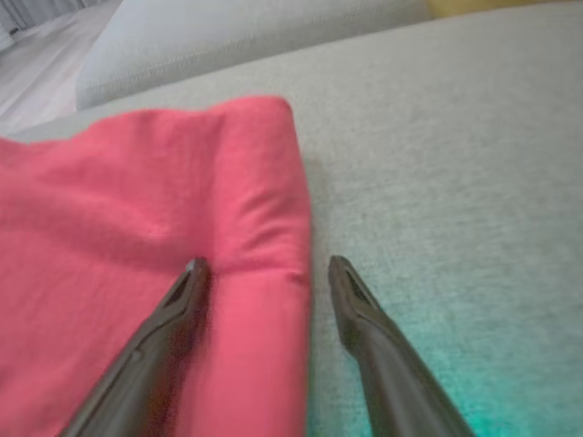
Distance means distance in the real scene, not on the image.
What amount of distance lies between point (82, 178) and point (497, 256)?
146mm

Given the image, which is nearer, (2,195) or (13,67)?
(2,195)

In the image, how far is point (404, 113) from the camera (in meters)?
0.16

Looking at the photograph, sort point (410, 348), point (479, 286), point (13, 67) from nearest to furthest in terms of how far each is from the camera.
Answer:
point (410, 348) → point (479, 286) → point (13, 67)

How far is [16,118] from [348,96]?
68.23 inches

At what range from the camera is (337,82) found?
19.7 cm

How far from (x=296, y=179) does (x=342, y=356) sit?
0.06 metres

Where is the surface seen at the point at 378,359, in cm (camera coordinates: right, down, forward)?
(2.0, 3.2, 6.8)

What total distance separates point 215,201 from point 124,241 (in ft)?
0.11

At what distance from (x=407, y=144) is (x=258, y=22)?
0.37 metres

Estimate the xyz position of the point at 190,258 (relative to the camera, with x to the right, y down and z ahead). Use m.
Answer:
(-0.035, 0.014, 0.101)

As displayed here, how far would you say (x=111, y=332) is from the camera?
0.272 ft

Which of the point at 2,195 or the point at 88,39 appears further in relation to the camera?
the point at 88,39

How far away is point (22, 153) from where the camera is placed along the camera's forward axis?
0.12 metres

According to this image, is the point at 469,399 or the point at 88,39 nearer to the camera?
the point at 469,399

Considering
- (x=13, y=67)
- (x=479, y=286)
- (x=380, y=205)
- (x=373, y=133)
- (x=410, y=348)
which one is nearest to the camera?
(x=410, y=348)

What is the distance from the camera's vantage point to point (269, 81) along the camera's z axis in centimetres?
21.6

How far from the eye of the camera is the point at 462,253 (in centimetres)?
10.4

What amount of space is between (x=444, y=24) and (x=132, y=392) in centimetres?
30.8

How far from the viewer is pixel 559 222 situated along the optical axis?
0.11 m

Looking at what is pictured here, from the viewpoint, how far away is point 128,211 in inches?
3.99

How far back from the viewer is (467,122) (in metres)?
0.15

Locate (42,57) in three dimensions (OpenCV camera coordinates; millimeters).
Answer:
(-1641, -1073, 1863)
